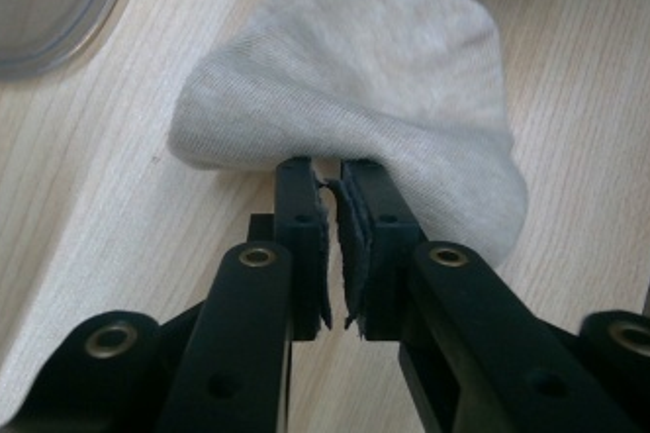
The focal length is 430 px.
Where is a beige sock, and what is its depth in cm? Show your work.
Location: (361, 91)
Edge pixels: (232, 41), (512, 135)
Size in pixels = √((512 − 232)² + (135 − 41)²) = 295 px
True size ≈ 8.3 cm
Depth = focal length × true size / size in pixels = 430 × 8.3 / 295 = 12.1 cm
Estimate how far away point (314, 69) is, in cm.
10.8
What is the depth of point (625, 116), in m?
0.139
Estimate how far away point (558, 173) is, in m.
0.136
